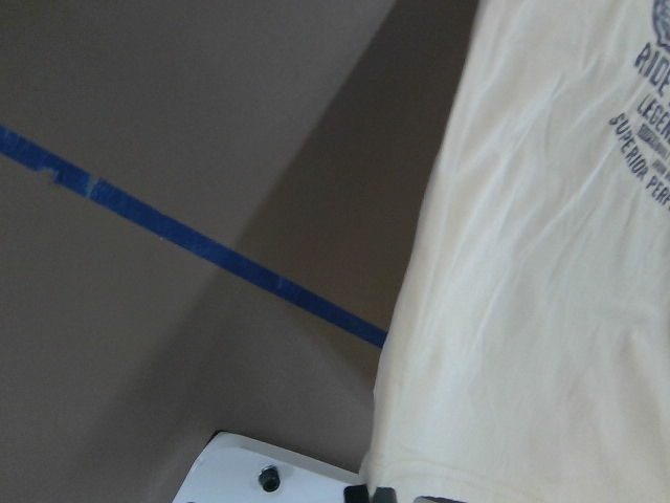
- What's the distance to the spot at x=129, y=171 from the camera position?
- about 21.9 centimeters
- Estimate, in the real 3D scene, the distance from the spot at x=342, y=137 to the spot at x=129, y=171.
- about 10.2 centimeters
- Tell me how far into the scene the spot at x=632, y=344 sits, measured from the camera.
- about 31.9 centimeters
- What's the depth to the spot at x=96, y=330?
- about 23.0 centimeters
